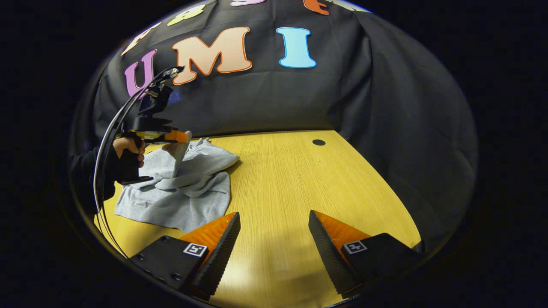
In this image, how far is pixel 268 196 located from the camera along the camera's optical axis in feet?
1.056

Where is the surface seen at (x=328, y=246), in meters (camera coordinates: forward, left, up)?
(0.076, -0.040, -0.075)

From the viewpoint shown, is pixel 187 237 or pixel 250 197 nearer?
pixel 187 237

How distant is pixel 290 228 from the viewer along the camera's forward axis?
0.241 meters

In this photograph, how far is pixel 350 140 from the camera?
0.696 meters

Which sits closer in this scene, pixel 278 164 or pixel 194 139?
pixel 278 164

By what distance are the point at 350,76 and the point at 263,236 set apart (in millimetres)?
817

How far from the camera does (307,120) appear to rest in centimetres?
63.3

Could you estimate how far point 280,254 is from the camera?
190mm

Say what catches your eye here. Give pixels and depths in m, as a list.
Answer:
- grey garment (180,201): 0.285 m
- wooden table (300,188): 0.336 m

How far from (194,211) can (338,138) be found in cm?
62.3

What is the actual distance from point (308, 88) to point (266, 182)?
500 millimetres

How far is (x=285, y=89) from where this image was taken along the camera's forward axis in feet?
1.766

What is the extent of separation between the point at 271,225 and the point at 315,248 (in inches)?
4.14

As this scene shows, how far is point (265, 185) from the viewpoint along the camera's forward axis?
358 mm

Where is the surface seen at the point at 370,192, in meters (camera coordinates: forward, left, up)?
(0.293, -0.257, -0.106)

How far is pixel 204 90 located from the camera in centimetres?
49.8
